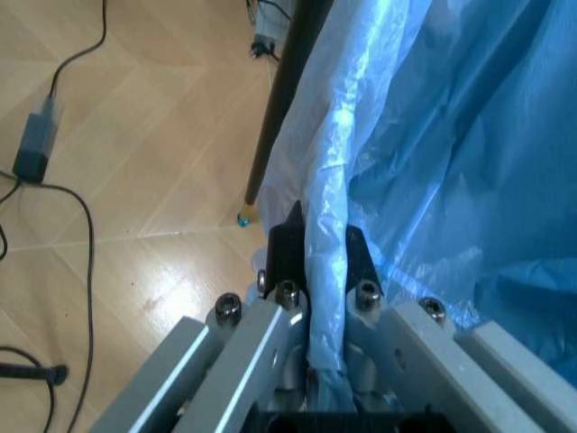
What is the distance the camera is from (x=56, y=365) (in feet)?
2.116

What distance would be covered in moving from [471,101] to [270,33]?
864 mm

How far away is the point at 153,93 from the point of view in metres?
0.849

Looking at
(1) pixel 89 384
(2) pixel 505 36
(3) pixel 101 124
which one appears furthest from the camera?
(3) pixel 101 124

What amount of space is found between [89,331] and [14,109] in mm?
482

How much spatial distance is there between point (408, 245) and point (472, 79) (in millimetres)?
94

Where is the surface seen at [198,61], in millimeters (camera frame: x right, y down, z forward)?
(-276, -361, 907)

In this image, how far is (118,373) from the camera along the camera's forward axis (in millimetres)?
671

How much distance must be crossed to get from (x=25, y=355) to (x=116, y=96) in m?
0.527

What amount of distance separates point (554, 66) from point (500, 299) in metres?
0.114

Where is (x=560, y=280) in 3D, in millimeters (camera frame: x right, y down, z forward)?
(169, 30, 180)

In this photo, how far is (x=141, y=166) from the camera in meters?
0.792

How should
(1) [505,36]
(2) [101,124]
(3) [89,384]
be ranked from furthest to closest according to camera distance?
1. (2) [101,124]
2. (3) [89,384]
3. (1) [505,36]

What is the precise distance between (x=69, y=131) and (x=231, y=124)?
427 mm

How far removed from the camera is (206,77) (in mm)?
900

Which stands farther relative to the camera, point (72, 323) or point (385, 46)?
point (72, 323)

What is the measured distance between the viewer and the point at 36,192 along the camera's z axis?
71.7cm

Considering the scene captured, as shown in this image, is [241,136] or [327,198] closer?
[327,198]

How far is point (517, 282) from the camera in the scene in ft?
0.644

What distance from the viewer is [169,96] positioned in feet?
2.818

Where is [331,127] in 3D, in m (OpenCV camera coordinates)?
(0.017, -0.026, 0.113)

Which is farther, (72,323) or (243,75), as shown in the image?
(243,75)

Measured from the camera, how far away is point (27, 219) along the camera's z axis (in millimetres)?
699
